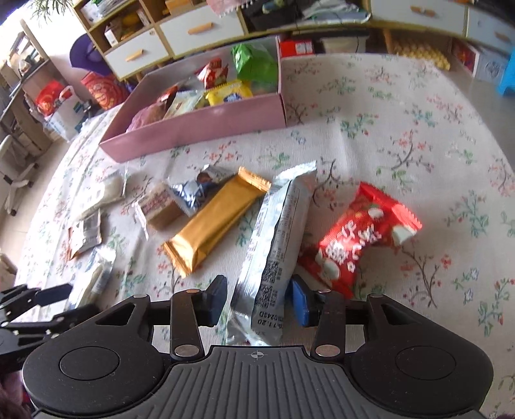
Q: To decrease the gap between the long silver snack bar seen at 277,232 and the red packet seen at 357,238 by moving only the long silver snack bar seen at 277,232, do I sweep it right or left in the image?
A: right
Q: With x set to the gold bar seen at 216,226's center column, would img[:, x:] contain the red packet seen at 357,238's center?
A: yes
